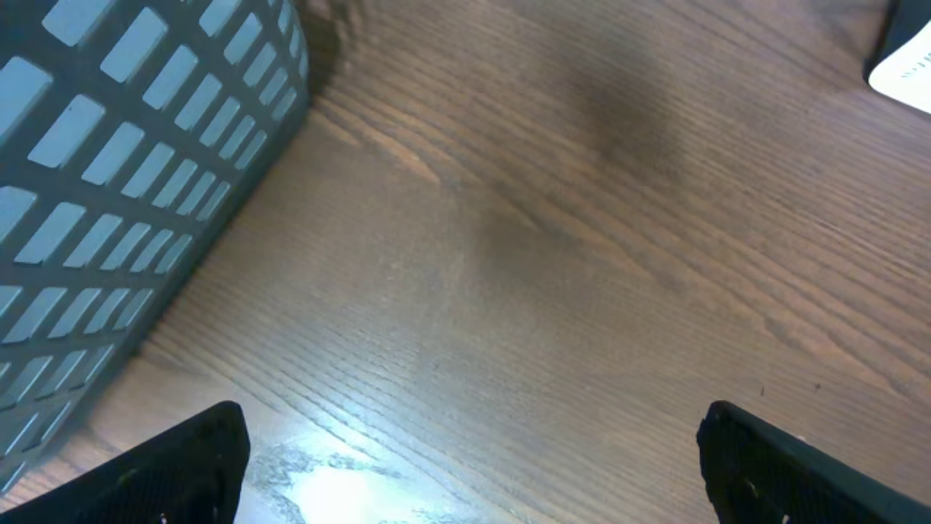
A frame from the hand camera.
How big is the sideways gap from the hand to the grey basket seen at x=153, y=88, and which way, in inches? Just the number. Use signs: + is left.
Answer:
4.7
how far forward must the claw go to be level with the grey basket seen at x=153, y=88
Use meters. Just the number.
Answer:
0.117
